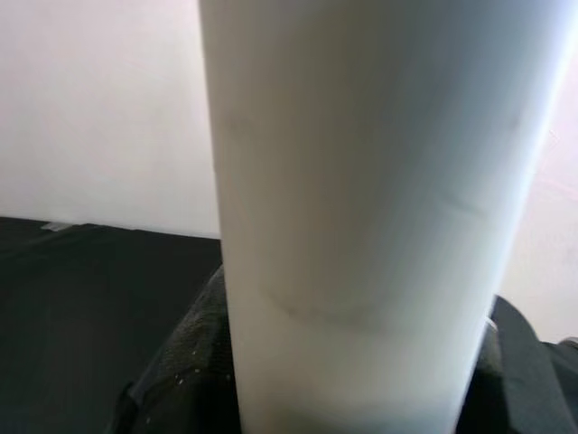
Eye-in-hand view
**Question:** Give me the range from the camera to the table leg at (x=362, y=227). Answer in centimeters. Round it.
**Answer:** Looks like 5 cm.

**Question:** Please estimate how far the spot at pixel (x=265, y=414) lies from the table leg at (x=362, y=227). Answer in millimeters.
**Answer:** Around 38 mm.

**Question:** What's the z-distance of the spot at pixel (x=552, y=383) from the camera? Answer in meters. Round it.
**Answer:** Looks like 0.06 m.

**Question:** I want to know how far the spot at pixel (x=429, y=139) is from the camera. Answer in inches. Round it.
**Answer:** Looks like 2 in.

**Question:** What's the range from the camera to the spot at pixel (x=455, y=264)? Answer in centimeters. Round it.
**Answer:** It's about 5 cm away.

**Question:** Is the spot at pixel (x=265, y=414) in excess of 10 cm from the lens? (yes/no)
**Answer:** no

